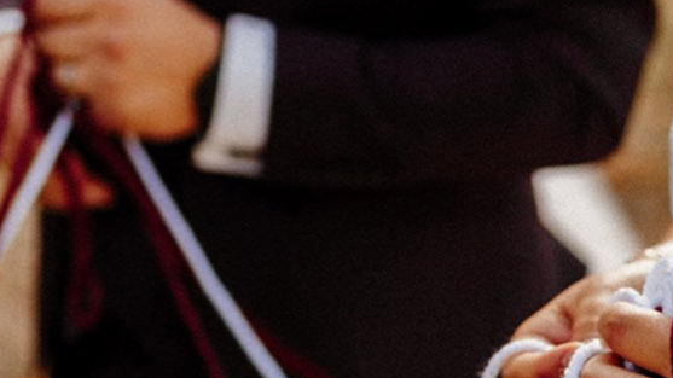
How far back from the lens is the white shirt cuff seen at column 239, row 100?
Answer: roughly 1.5m
